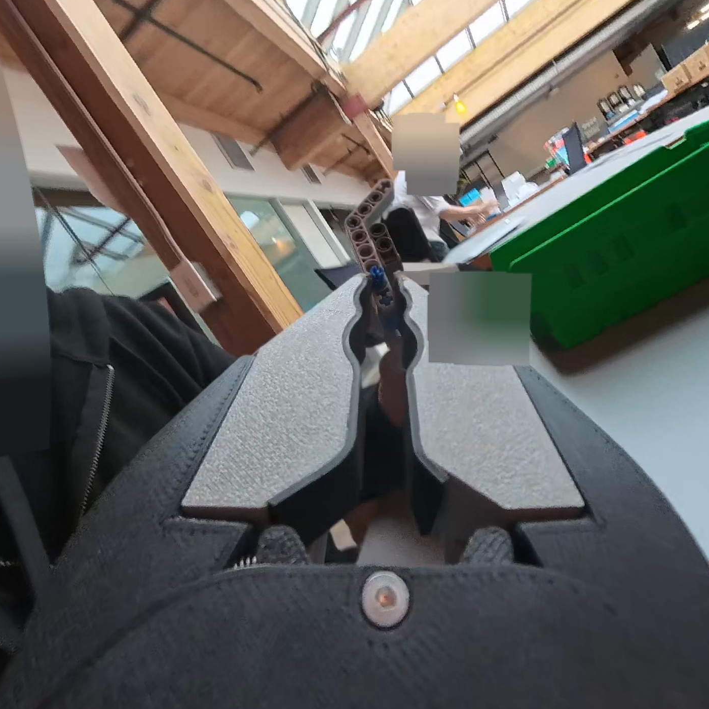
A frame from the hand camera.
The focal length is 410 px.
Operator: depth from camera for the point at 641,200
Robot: I'd estimate 12.4 in.
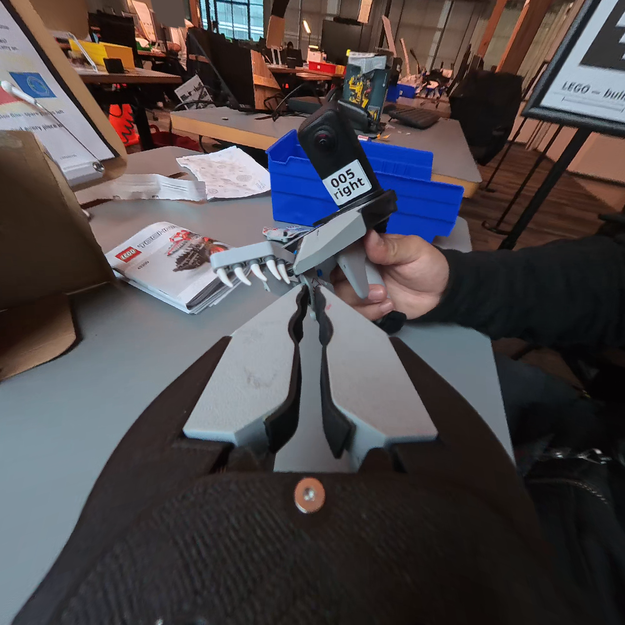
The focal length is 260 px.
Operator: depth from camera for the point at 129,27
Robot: I'd estimate 116.6 in.
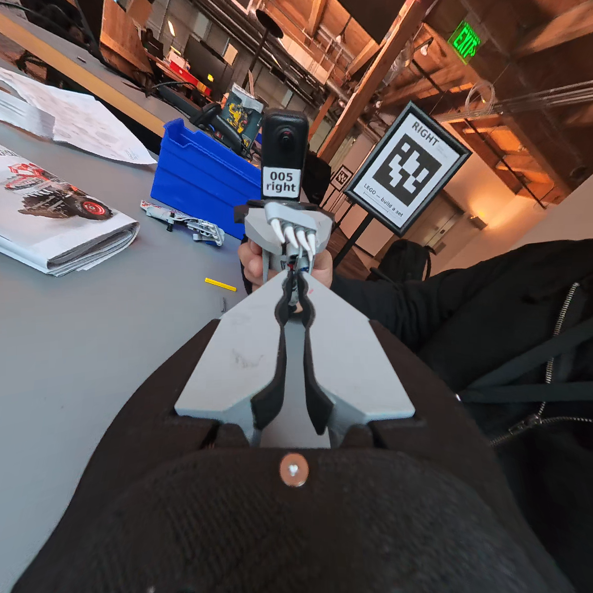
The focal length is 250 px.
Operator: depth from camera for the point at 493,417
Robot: I'd estimate 9.8 in.
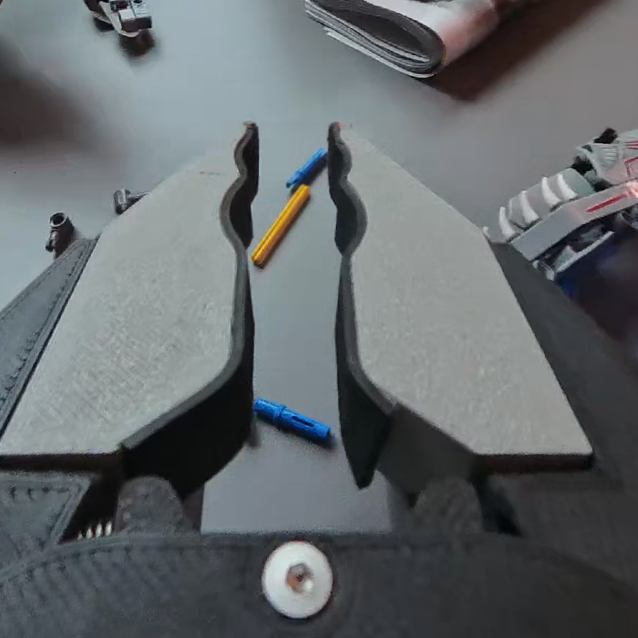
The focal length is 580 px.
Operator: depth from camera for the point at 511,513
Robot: I'd estimate 2.6 in.
